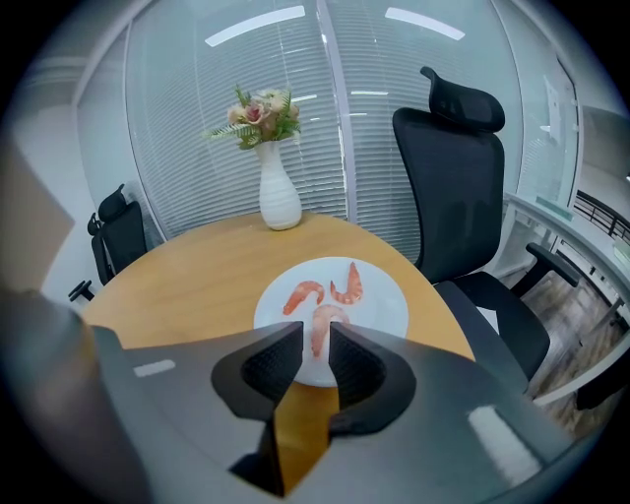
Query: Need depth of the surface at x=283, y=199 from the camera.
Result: Estimated at 0.317 m.
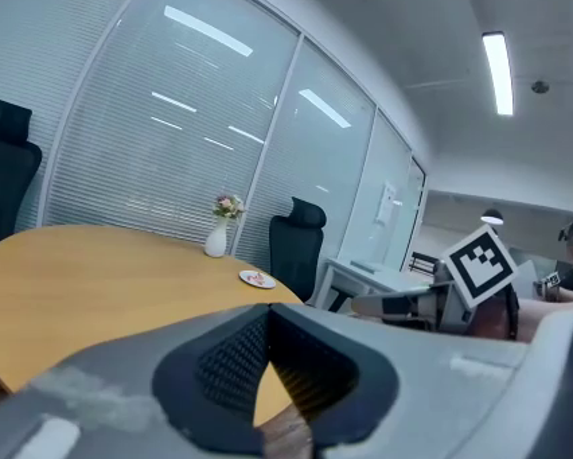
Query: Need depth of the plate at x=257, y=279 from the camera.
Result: Estimated at 0.822 m.
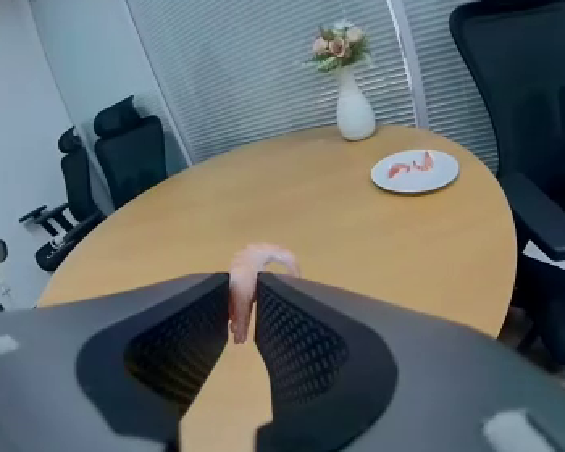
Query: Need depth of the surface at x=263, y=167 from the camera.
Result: Estimated at 0.669 m.
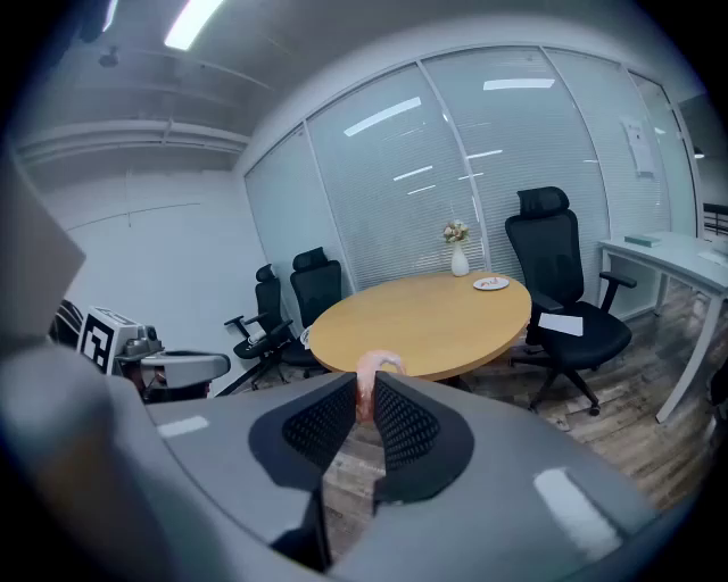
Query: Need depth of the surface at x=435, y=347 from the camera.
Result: Estimated at 0.413 m.
